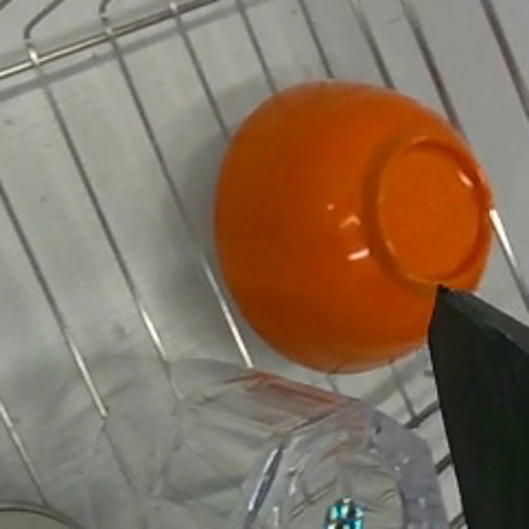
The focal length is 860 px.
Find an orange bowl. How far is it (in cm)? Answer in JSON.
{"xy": [353, 200], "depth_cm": 29.0}
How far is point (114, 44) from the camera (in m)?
0.33
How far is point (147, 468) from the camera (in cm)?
32.0
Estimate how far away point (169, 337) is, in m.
0.33
